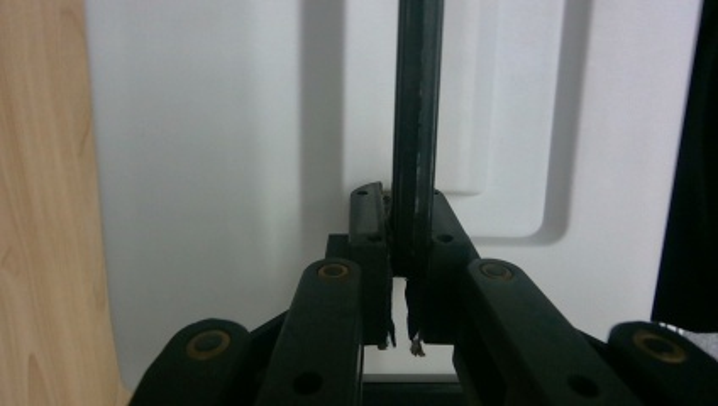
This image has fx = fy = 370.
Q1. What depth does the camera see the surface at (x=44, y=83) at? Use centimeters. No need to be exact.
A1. Approximately 25 centimeters.

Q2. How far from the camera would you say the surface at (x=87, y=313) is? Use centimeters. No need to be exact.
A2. I'd say 29 centimeters.

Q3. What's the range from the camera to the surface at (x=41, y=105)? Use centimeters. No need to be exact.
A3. 26 centimeters, roughly.

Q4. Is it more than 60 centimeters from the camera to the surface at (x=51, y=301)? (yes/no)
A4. no

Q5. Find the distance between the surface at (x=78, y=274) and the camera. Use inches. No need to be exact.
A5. That's 11 inches.

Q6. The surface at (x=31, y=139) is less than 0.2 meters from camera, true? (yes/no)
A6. no

